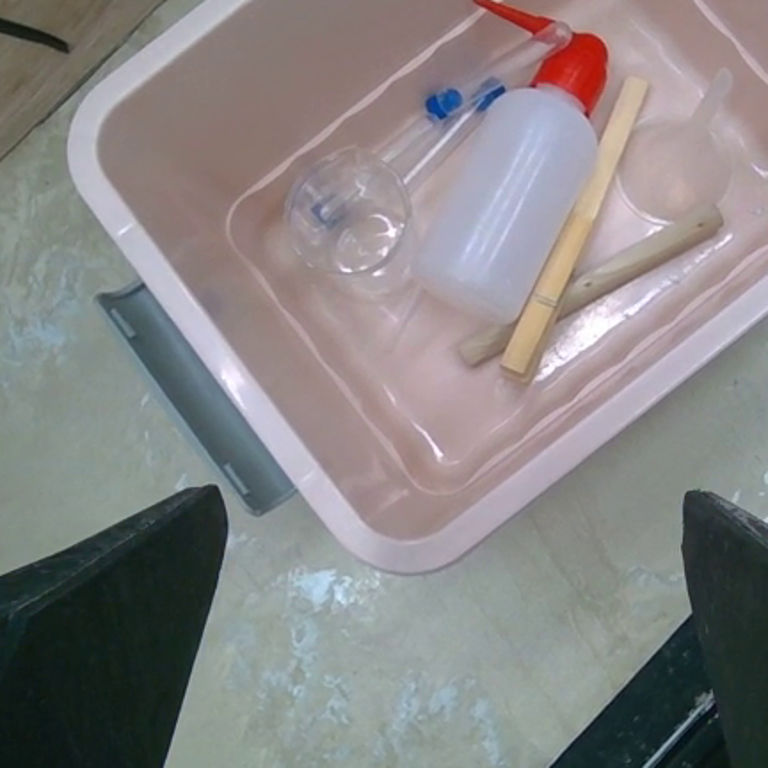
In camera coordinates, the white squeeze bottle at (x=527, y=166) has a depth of 36.2 centimeters.
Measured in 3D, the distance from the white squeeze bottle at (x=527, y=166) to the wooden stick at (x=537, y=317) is 7.2 centimeters.
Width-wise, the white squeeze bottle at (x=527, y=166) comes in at 5.7 centimeters.
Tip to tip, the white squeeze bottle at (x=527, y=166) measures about 15.0 centimeters.
